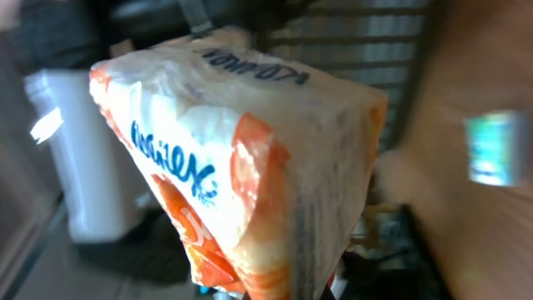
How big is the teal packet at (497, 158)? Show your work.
Real span ≈ 7.3 cm
Edges: (497, 112), (497, 185)
Span in the image = 185 - 112 = 73 px
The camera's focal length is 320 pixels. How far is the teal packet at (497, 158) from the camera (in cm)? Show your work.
Depth = focal length · real span / span in the image = 320 · 7.3 / 73 = 32.0 cm
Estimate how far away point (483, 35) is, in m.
0.373
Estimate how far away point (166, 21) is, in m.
0.281
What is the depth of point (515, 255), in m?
0.329
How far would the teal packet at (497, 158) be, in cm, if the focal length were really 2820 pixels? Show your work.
Depth = focal length · real span / span in the image = 2820 · 7.3 / 73 = 282.0 cm
